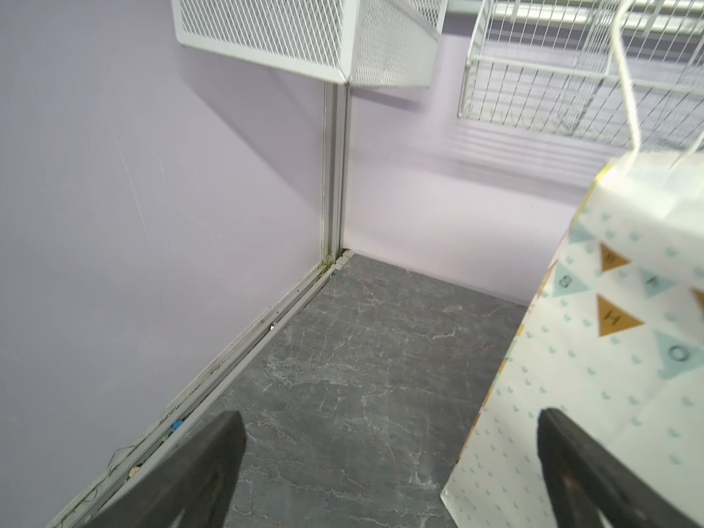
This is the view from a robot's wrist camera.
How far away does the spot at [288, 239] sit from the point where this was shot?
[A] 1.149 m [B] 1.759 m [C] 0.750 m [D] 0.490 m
D

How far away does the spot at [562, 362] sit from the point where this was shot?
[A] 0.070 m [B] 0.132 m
B

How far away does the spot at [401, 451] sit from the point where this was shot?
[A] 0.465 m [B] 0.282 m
B

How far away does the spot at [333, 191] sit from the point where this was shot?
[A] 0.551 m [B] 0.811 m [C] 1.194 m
A

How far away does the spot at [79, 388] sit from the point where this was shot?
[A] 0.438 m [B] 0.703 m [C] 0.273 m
C

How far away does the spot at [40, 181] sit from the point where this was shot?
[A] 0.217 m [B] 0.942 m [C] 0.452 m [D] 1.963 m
A

